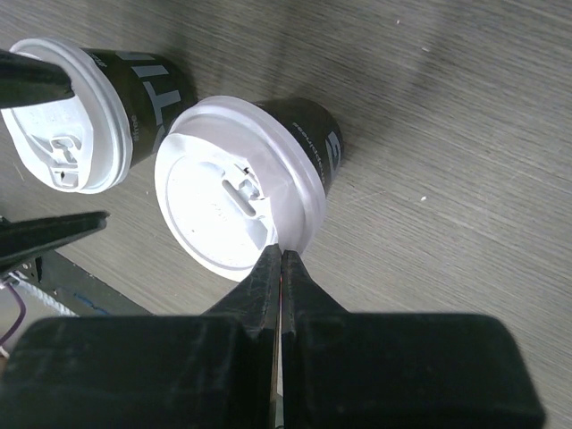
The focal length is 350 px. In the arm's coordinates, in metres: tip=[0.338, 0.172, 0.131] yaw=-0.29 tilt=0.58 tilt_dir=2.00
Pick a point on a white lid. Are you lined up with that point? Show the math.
White lid: pixel (54, 134)
Going straight down, the gripper lands at: (349, 174)
Offset right in the image ≈ -0.155 m
Offset up in the image ≈ 0.034 m
Image right, in the arm's axes = (cos(yaw), sin(yaw)) = (cos(-0.29), sin(-0.29)) = (0.958, -0.286)
Image up, in the arm's axes = (-sin(yaw), cos(yaw)) = (0.286, 0.958)
Move = offset right × image right + offset up × image up = -0.155 × (0.958, -0.286) + 0.034 × (0.286, 0.958) = (-0.139, 0.077) m
Target = tip + move = (0.338, 0.172) + (-0.139, 0.077) = (0.199, 0.249) m
Distance to move = √((-0.139)² + 0.077²) = 0.159 m
Lined up (within 0.02 m)? 0.159 ≥ 0.02, so no
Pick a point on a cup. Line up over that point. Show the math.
Cup: pixel (245, 170)
Going straight down, the gripper lands at: (349, 174)
Offset right in the image ≈ -0.011 m
Offset up in the image ≈ 0.038 m
Image right, in the arm's axes = (cos(yaw), sin(yaw)) = (cos(-0.29), sin(-0.29)) = (0.958, -0.286)
Image up, in the arm's axes = (-sin(yaw), cos(yaw)) = (0.286, 0.958)
Move = offset right × image right + offset up × image up = -0.011 × (0.958, -0.286) + 0.038 × (0.286, 0.958) = (0.000, 0.040) m
Target = tip + move = (0.338, 0.172) + (0.000, 0.040) = (0.338, 0.212) m
Distance to move = √(0.000² + 0.040²) = 0.040 m
Lined up to begin with (within 0.02 m)? 0.040 ≥ 0.02, so no
